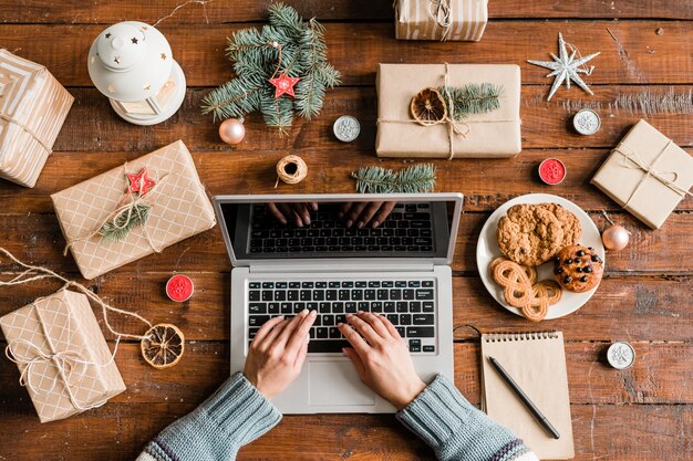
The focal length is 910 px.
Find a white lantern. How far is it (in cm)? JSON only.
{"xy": [136, 72], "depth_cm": 124.0}
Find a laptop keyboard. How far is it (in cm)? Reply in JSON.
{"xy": [345, 302], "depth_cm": 133.0}
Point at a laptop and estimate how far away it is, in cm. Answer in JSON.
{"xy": [342, 282], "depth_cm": 132.8}
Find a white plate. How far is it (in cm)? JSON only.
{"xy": [544, 270], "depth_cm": 135.1}
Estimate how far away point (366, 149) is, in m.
1.38
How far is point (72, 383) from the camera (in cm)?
126.8
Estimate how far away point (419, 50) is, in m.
1.40
